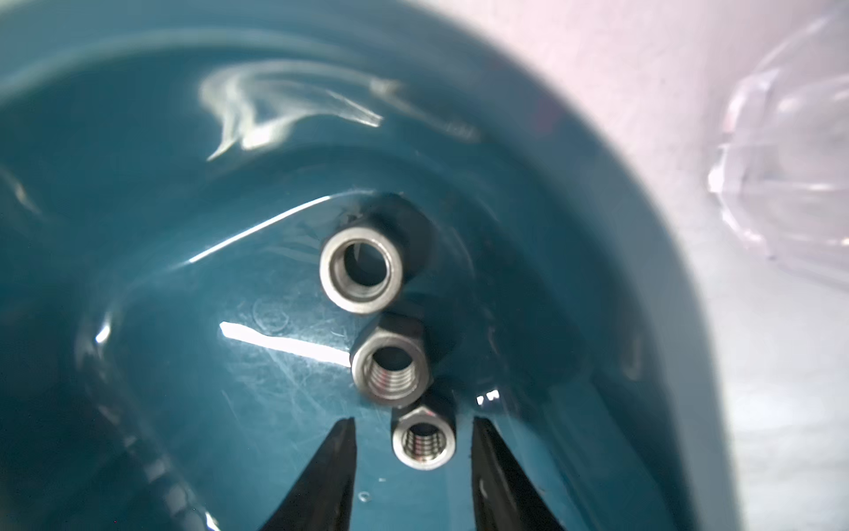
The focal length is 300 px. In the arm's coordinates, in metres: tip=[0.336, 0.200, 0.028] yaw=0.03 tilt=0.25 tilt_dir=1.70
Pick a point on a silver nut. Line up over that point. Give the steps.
Silver nut: pixel (423, 442)
Spot straight below the gripper: (419, 431)
Gap right in the picture: about 0.001 m
Gap up in the picture: about -0.004 m
Picture right, in the arm's axes = (cos(yaw), sin(yaw)) = (cos(0.03), sin(0.03)) = (1.000, 0.030)
Picture up, in the arm's axes = (-sin(yaw), cos(yaw)) = (-0.030, 1.000)
Move = gap right * picture right + gap up * picture up = 0.001 * (1.000, 0.030) + (-0.004) * (-0.030, 1.000) = (0.001, -0.004) m
Target = tip + move = (0.336, 0.200) + (0.001, -0.004) = (0.337, 0.196) m
Distance to move = sqrt(0.001^2 + (-0.004)^2) = 0.004 m
Lined up already (within 0.02 m)? 0.004 < 0.02, so yes
